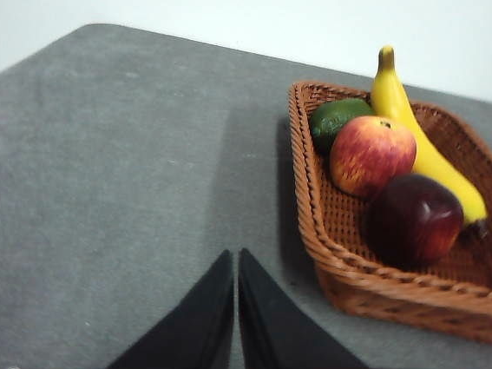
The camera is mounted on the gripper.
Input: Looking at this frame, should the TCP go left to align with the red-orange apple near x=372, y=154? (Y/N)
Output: N
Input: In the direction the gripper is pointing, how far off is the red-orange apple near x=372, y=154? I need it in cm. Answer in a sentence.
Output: The fingertips would come level with the red-orange apple near x=372, y=154 after a forward move of 20.2 centimeters.
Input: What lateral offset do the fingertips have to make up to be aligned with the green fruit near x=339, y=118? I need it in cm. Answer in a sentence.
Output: With respect to the gripper tips, the lateral displacement of the green fruit near x=339, y=118 is 10.0 centimeters right.
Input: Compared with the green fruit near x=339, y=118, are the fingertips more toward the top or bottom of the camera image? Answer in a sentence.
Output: The fingertips are closer to the bottom edge than the green fruit near x=339, y=118.
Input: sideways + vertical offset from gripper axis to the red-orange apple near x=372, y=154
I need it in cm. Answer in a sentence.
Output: The sideways and vertical offset from the gripper's axis to the red-orange apple near x=372, y=154 is 11.1 centimeters right and 3.3 centimeters down.
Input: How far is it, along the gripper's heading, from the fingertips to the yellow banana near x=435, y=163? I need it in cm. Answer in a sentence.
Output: The yellow banana near x=435, y=163 lies ahead of the gripper tips, along the gripper axis, by 23.0 centimeters.
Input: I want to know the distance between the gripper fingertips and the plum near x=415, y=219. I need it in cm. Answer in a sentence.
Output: Right now, the plum near x=415, y=219 is 18.8 centimeters from the gripper tips.
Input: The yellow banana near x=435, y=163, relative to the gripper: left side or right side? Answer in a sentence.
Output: Horizontally, the yellow banana near x=435, y=163 is offset from the gripper to the right.
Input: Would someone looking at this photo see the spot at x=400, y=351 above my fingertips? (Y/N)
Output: N.
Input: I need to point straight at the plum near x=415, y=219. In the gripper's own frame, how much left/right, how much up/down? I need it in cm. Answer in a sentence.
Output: The sideways and vertical offset from the gripper's axis to the plum near x=415, y=219 is 12.0 centimeters right and 5.6 centimeters down.
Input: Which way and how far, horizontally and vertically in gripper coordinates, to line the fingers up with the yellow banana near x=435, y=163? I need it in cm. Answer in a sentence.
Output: In the gripper's own frame, pointing the fingers straight at the yellow banana near x=435, y=163 calls for a shift of 17.8 centimeters right and 5.2 centimeters down.
